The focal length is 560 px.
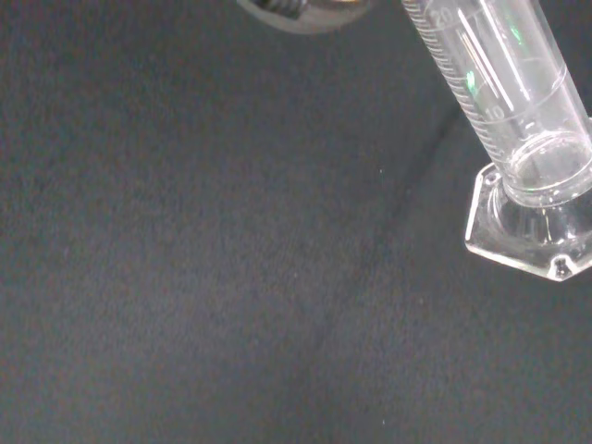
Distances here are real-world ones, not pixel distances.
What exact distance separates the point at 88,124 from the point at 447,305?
0.206m

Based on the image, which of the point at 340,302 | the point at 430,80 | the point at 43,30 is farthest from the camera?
the point at 340,302

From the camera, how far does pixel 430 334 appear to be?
0.316m

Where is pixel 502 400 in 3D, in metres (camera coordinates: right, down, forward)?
(0.120, 0.104, 0.334)

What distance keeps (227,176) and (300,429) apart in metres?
0.153

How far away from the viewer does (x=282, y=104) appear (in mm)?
269

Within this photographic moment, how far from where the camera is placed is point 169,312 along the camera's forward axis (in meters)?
0.293

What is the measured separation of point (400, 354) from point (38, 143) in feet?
0.705

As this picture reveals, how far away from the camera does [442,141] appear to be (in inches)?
11.19

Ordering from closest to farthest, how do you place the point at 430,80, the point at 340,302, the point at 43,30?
the point at 43,30 < the point at 430,80 < the point at 340,302

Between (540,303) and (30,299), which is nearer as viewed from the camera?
(30,299)

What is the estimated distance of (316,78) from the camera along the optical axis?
0.267 metres

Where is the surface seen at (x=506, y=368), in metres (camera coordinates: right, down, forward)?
(0.120, 0.084, 0.328)

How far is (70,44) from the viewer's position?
0.250m

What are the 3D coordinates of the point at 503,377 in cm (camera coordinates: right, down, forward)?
(11.9, 9.0, 33.0)

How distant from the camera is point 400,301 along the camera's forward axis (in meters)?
0.308

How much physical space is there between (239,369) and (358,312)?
72mm

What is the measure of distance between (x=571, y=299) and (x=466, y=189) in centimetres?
9.3

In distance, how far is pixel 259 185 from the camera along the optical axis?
10.99 inches

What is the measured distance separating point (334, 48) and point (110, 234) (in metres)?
0.140

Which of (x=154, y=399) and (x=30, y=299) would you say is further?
(x=154, y=399)

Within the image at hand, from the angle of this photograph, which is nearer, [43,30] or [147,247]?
[43,30]

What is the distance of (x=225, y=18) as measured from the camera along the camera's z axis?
25.5 cm
